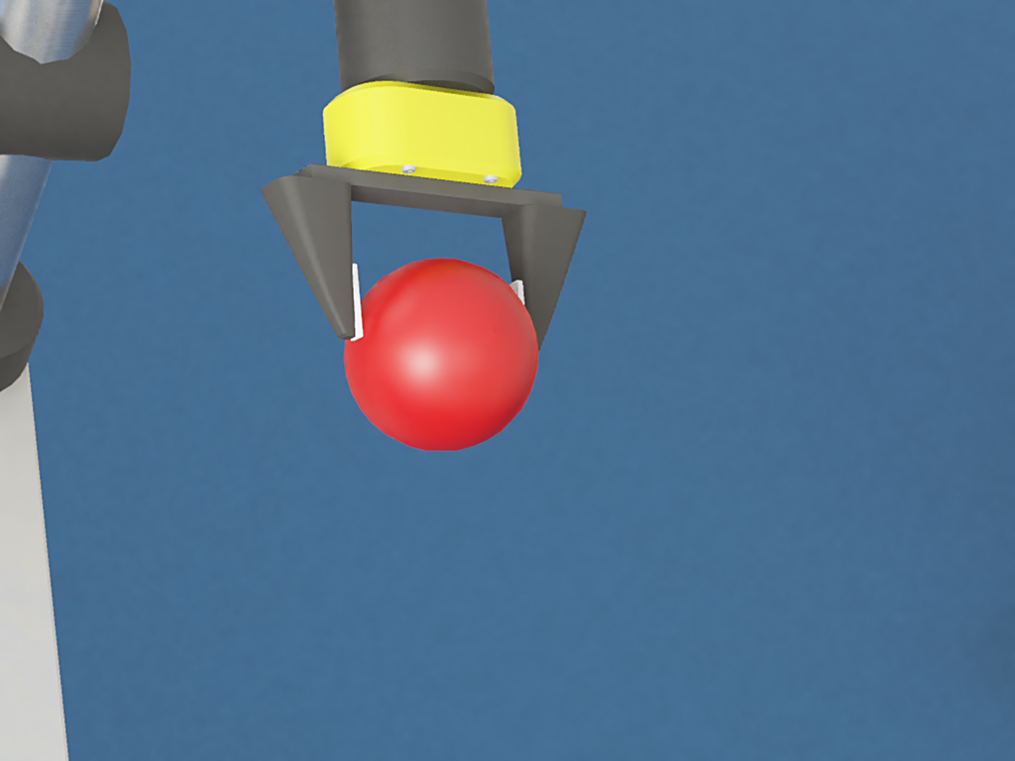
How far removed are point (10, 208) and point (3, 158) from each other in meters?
0.032

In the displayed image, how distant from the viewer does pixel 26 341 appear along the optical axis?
5.100ft

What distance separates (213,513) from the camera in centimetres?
265.1

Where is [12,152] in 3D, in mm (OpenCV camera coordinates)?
(-224, -104, 1466)

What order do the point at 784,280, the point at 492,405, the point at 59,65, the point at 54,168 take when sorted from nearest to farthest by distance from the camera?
1. the point at 492,405
2. the point at 59,65
3. the point at 54,168
4. the point at 784,280

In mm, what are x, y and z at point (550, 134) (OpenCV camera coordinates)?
(43, -245, 3213)

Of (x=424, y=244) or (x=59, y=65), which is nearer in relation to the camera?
(x=59, y=65)

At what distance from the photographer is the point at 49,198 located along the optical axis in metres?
2.864

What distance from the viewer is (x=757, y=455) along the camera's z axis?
9.723ft

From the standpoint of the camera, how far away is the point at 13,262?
1534 millimetres

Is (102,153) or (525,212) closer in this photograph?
(525,212)

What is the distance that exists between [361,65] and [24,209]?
1.389 ft

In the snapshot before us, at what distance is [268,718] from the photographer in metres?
2.509

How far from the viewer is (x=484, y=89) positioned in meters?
1.130

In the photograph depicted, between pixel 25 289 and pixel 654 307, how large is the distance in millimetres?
1539

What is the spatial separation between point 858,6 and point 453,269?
256.9 cm

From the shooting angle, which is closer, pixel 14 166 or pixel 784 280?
pixel 14 166

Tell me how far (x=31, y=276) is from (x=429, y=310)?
543 mm

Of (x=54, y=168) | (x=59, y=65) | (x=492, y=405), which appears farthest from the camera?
(x=54, y=168)

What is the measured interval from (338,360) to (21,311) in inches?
50.64

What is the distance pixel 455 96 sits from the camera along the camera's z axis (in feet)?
3.677

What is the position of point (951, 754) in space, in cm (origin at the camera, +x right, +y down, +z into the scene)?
(37.9, 32.0, 276.4)

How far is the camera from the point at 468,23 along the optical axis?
1.124m
